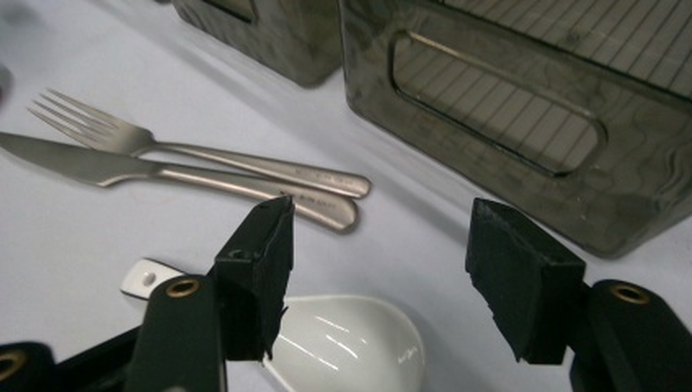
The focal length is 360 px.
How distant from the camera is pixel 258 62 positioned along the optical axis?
0.231m

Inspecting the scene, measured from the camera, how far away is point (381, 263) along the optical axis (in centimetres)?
15.1

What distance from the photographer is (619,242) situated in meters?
0.130

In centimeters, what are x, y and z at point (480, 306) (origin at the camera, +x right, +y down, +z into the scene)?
(5.2, 4.3, 13.7)

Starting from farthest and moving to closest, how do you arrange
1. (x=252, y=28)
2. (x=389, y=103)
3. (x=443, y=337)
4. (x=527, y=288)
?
(x=252, y=28) > (x=389, y=103) > (x=443, y=337) > (x=527, y=288)

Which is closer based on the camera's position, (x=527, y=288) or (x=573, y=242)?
(x=527, y=288)

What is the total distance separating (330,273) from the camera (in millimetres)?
152

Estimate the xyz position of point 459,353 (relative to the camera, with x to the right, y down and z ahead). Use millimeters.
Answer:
(41, 58, 129)

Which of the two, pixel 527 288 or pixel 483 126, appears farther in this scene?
pixel 483 126

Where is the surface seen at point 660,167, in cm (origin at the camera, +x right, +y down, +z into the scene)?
(9.1, -0.8, 10.2)

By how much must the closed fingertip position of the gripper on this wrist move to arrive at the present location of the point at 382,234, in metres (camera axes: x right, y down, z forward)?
(0.008, 0.011, 0.046)

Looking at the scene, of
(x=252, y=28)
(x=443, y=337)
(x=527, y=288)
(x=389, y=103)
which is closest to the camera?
(x=527, y=288)

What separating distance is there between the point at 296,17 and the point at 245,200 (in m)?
0.096

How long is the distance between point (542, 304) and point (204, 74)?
0.760 ft

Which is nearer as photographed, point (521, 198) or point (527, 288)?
point (527, 288)

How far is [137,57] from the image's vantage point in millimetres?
249

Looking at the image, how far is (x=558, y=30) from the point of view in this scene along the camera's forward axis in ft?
0.712

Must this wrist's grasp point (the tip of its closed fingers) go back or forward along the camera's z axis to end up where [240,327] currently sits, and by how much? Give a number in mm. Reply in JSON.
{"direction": "back", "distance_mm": 43}

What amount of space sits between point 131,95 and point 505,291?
24.5cm

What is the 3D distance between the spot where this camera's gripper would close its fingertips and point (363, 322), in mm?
48

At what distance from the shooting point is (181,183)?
18.5 cm

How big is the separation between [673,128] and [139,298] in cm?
19.6

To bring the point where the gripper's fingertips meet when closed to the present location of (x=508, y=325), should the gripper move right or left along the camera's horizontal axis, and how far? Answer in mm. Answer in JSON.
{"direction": "right", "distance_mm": 27}

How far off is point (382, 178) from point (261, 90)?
9.8 cm

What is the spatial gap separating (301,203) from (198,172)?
0.059 meters

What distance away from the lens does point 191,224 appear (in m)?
0.172

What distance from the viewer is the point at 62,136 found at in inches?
8.48
